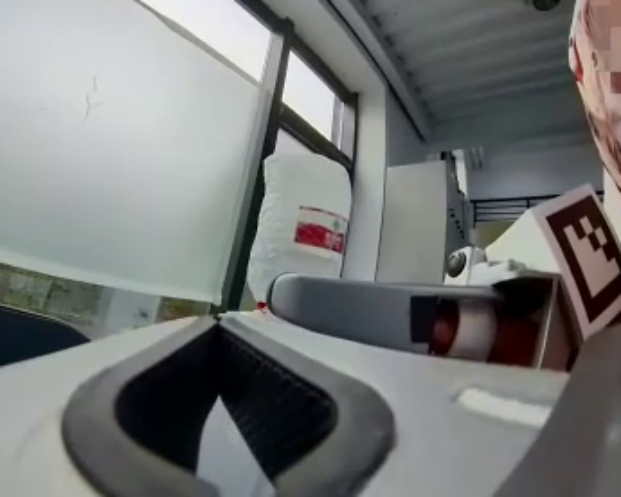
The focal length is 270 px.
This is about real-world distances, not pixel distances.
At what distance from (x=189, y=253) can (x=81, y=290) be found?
460mm

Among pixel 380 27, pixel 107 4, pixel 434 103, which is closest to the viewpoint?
pixel 107 4

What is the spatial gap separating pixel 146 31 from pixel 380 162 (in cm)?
164.9

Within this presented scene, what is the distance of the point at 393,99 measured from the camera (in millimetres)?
2116

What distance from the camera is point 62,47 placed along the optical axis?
0.50 meters

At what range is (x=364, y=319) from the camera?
0.14 meters

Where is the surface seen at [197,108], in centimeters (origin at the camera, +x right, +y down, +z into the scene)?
(-46.9, -60.5, 100.1)

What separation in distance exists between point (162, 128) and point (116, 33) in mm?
452

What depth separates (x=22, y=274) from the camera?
583mm

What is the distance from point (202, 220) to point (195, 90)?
23.39 inches

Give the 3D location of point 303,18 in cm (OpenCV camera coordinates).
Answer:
(5.7, -139.6, 134.9)

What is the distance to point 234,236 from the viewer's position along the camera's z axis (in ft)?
3.99

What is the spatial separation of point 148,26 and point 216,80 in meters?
0.41

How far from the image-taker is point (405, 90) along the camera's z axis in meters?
2.13

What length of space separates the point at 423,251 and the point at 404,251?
0.387 feet

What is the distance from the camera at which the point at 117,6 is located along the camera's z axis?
0.61m

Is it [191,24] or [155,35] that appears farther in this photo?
[191,24]

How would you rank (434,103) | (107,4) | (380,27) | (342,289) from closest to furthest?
(342,289) < (107,4) < (380,27) < (434,103)

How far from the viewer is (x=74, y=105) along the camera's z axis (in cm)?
59.3

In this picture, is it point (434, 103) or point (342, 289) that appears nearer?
point (342, 289)

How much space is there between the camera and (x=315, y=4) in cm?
123.8

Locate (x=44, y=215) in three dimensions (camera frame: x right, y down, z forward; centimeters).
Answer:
(-82.5, -6.2, 58.8)

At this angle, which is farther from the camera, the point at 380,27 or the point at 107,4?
the point at 380,27
